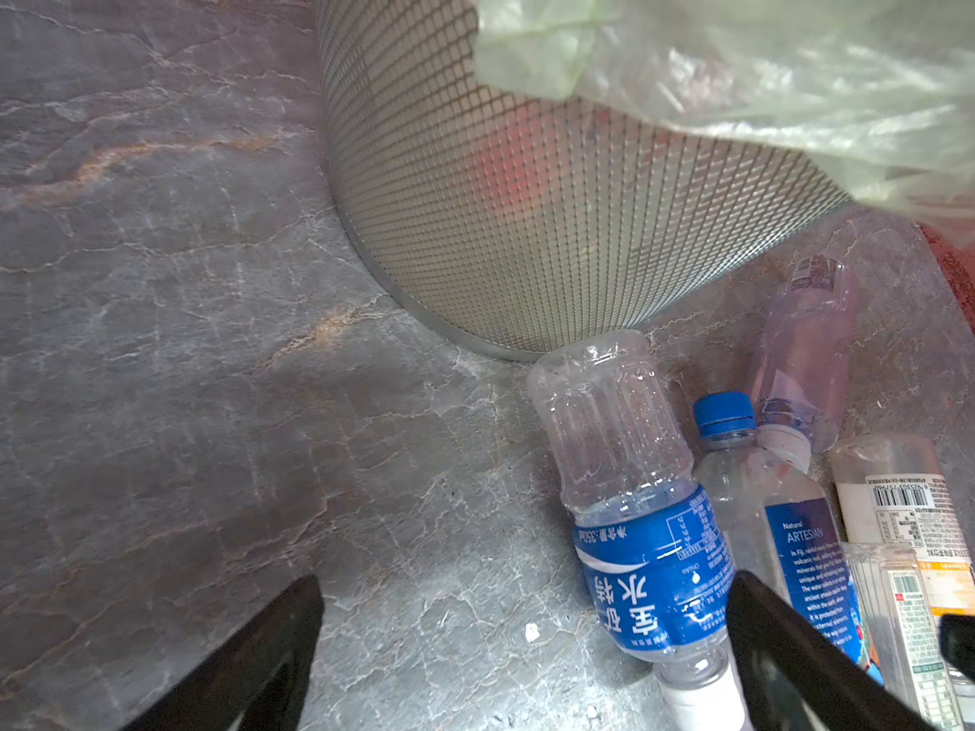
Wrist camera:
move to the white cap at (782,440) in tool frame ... Right 16 cm / down 6 cm / forward 13 cm.
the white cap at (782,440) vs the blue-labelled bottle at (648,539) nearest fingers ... The blue-labelled bottle.
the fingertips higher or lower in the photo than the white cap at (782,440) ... Lower.
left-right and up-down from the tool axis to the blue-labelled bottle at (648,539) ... Right 5 cm / down 4 cm.
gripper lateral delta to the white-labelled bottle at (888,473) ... Right 24 cm.
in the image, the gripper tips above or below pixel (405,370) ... Below.
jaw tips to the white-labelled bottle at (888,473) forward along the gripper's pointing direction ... 14 cm.
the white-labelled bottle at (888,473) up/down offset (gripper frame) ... Down 9 cm.
